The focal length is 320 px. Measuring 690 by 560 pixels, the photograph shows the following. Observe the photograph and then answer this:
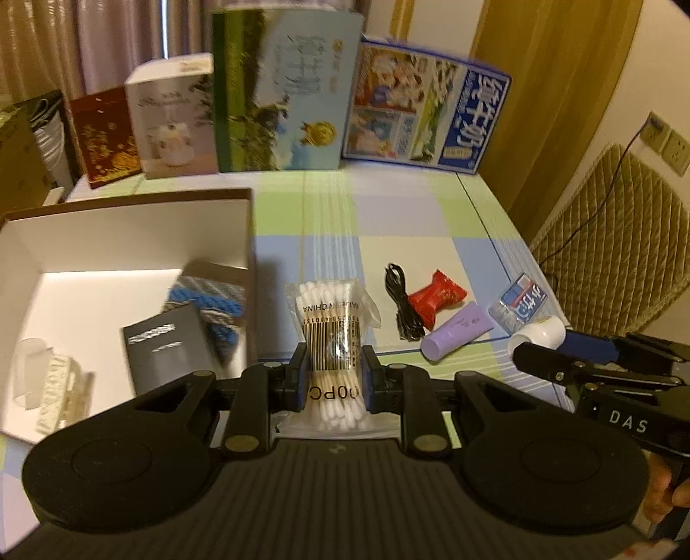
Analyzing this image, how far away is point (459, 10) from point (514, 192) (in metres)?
0.529

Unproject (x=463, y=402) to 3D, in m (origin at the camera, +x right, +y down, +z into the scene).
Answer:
(0.036, 0.037, 0.083)

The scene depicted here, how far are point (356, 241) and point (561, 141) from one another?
71.5 centimetres

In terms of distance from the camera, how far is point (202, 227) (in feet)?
1.037

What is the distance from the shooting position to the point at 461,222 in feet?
1.633

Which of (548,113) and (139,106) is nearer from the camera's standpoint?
(139,106)

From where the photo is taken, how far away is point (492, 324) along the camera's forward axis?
1.218 feet

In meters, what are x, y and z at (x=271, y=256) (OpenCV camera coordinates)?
(-0.084, -0.023, 0.400)

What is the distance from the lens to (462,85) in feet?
1.481

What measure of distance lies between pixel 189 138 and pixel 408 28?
70.8 cm

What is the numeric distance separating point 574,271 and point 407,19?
86.3 centimetres

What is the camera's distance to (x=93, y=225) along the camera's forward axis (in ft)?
0.917

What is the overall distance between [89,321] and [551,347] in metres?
0.452

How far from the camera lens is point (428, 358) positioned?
330mm

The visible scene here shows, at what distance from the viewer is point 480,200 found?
54.8 centimetres

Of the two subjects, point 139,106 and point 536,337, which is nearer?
point 536,337

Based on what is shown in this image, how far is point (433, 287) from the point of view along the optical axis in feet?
1.213

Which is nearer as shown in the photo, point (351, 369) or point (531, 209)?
point (351, 369)

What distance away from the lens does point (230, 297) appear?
321mm

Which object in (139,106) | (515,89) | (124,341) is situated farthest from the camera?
(515,89)

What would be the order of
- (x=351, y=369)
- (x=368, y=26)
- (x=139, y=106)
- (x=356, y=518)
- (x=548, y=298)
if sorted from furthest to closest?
(x=368, y=26) > (x=548, y=298) > (x=139, y=106) > (x=351, y=369) > (x=356, y=518)

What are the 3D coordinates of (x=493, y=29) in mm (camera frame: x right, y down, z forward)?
(304, -482, 438)

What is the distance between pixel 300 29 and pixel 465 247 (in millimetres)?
392
